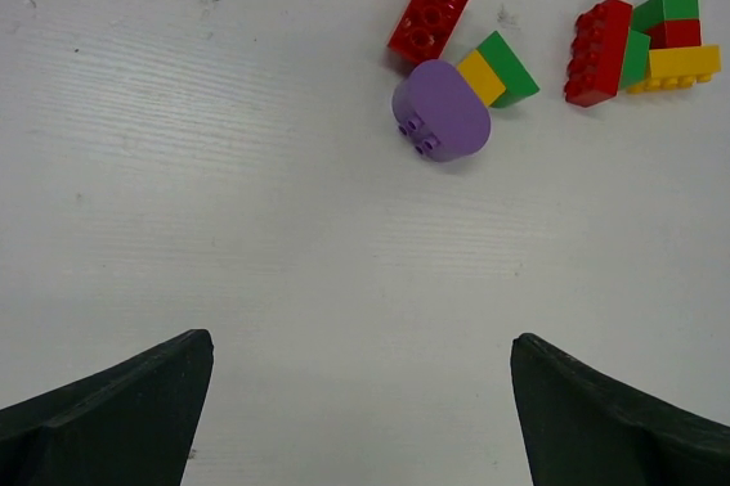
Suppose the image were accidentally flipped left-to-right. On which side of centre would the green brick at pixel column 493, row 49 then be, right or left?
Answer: Left
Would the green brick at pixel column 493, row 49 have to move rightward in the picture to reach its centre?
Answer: No
